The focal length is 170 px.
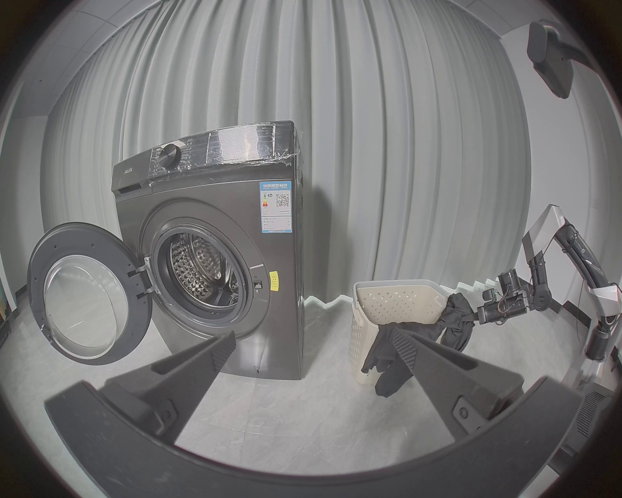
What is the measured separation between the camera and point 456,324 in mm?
401

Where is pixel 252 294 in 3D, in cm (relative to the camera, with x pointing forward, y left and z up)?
(43.5, 16.0, -12.6)

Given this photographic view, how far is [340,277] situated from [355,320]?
0.514 meters

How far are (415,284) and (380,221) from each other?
436 millimetres

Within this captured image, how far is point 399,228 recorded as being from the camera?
0.935m

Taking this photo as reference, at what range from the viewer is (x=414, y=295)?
0.680 meters

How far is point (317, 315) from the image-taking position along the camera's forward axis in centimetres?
98.2

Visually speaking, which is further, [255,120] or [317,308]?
[317,308]

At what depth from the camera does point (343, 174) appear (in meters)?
0.862

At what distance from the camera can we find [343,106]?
728 millimetres

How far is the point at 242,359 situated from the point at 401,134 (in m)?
1.328

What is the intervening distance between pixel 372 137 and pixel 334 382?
119.4 centimetres

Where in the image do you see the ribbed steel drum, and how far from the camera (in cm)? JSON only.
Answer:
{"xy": [196, 268], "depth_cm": 62.5}

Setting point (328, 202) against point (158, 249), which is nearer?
point (158, 249)

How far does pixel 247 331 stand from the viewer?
0.475 metres

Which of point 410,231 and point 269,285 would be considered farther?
point 410,231

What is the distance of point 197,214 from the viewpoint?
36.6cm

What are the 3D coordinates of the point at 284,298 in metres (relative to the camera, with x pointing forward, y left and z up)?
(0.430, 0.070, -0.133)
